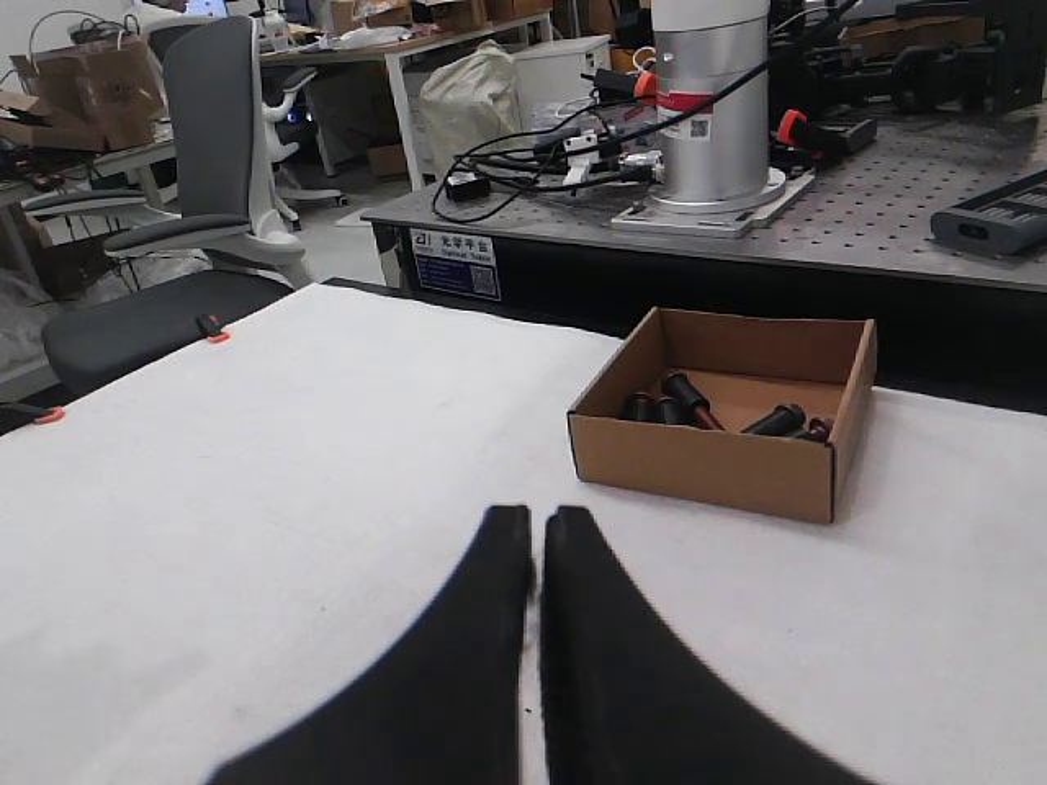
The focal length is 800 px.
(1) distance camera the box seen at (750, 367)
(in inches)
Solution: 22.4 in.
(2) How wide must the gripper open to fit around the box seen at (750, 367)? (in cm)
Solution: 15.9 cm.
